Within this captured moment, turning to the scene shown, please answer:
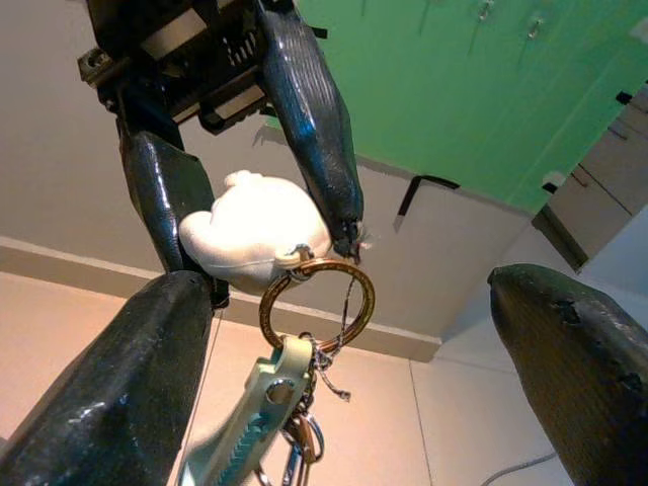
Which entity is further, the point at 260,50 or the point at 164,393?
the point at 260,50

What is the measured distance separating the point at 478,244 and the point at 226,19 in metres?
0.878

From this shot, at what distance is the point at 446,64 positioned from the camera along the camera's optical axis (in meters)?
0.702

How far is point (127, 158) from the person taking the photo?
0.126 m

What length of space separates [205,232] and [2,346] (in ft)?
3.383

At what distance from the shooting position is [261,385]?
10.5 cm

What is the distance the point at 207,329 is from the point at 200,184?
0.215 ft

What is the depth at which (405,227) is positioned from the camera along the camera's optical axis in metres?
0.902

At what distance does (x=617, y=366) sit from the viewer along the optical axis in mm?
62

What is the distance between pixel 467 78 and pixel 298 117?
699mm

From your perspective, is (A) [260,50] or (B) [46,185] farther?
(B) [46,185]

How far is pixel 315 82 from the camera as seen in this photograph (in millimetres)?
117

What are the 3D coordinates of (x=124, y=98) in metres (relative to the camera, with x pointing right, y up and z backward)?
(-0.064, 0.044, -0.129)

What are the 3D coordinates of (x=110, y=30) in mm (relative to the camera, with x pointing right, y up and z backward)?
(-66, 64, -126)

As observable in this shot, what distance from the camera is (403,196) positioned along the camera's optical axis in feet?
2.836

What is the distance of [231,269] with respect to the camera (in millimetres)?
100

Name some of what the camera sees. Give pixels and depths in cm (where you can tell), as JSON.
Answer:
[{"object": "brass ring", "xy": [316, 296]}, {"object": "pale green key", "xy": [258, 419], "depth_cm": 10.6}]
